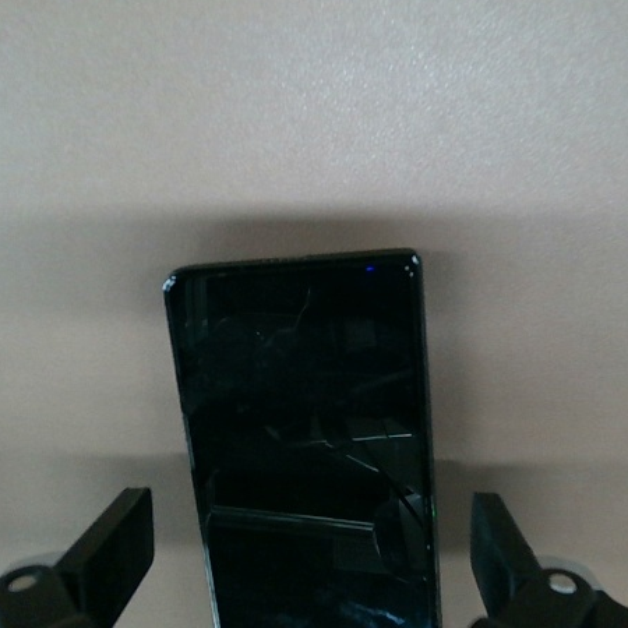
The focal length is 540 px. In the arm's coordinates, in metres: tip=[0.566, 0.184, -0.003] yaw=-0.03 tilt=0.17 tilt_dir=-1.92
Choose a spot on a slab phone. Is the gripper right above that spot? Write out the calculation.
Slab phone: at (309, 447)
Going straight down, the gripper lands at: (313, 503)
Gap right in the image: about 0.001 m
Gap up in the image: about 0.028 m
Image right, in the arm's axes = (cos(yaw), sin(yaw)) = (cos(-0.03), sin(-0.03)) = (1.000, -0.030)
Image up, in the arm's axes = (-sin(yaw), cos(yaw)) = (0.030, 1.000)
Move = gap right * image right + gap up * image up = 0.001 * (1.000, -0.030) + 0.028 * (0.030, 1.000) = (0.002, 0.028) m
Target = tip + move = (0.566, 0.184) + (0.002, 0.028) = (0.568, 0.212) m
Length of the move = sqrt(0.002^2 + 0.028^2) = 0.028 m
Lined up (within 0.02 m)? 0.028 >= 0.02, so no
